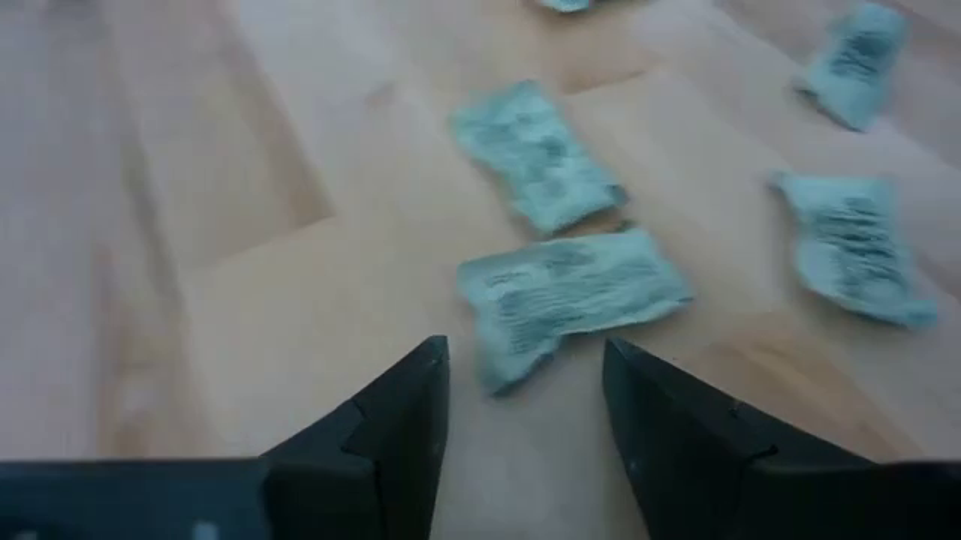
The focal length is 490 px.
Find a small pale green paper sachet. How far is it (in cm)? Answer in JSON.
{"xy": [586, 284], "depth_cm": 11.7}
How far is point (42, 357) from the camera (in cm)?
10.8
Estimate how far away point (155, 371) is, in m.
0.108
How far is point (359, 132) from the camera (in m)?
0.152
